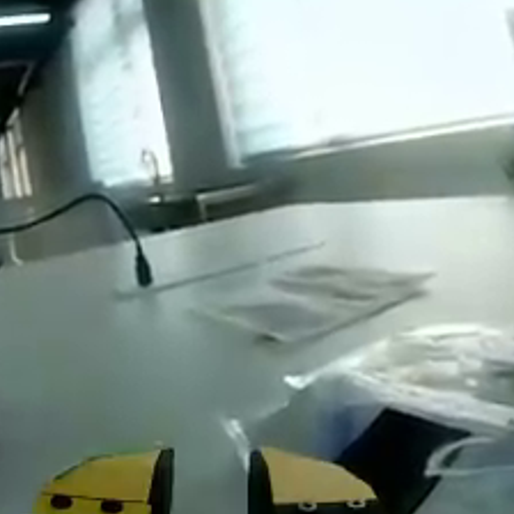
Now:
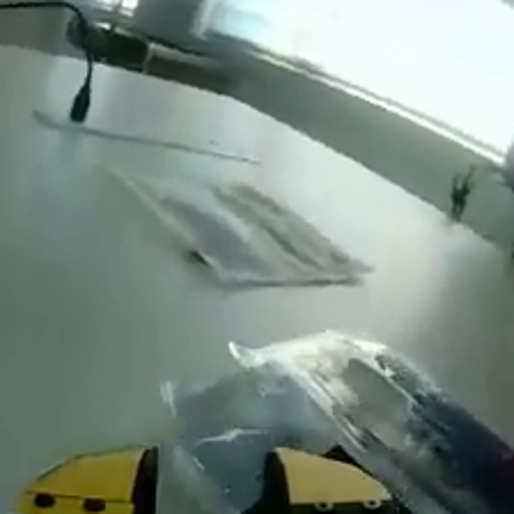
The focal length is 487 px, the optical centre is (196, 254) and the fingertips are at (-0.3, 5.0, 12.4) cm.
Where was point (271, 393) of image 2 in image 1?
[327, 398]
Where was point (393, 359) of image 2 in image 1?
[447, 331]
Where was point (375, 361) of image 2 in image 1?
[429, 339]
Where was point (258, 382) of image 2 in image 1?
[313, 394]
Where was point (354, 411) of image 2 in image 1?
[413, 382]
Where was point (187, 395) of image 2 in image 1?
[252, 424]
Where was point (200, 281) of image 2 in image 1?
[271, 352]
